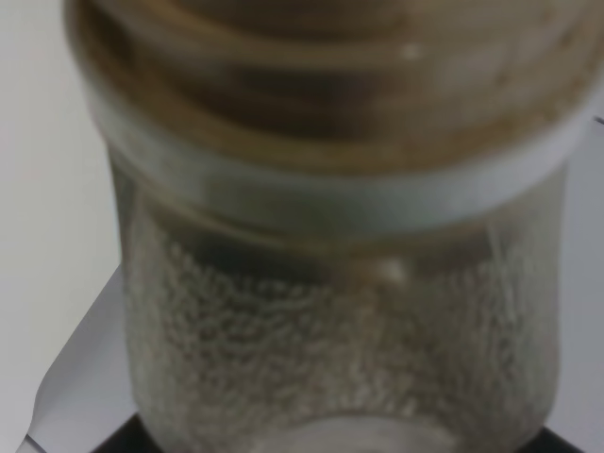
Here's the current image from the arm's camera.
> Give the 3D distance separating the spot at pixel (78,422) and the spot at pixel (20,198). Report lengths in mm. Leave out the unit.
154
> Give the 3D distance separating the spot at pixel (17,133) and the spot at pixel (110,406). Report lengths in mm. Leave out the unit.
190
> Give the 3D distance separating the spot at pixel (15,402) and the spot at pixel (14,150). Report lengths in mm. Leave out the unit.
129
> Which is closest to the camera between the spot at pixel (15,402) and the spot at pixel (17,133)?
spot at pixel (17,133)
